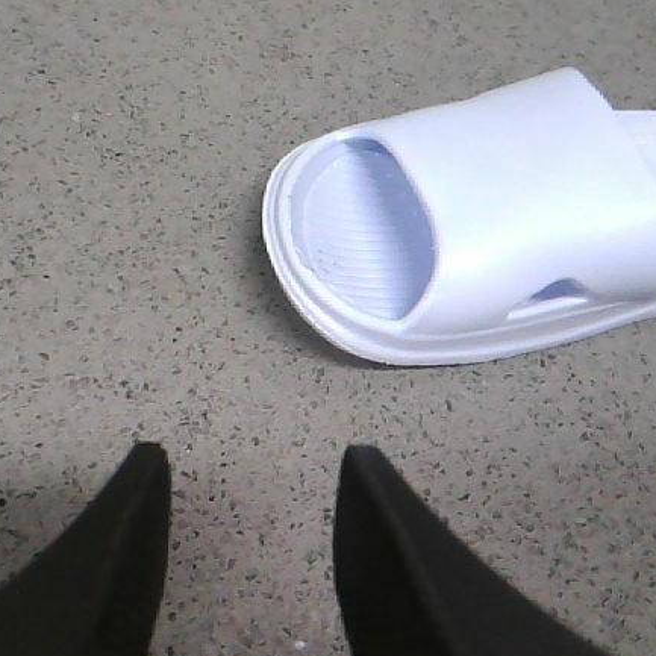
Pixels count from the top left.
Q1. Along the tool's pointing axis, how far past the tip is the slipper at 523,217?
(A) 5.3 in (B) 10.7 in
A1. A

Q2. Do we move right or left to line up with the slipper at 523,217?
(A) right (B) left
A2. A

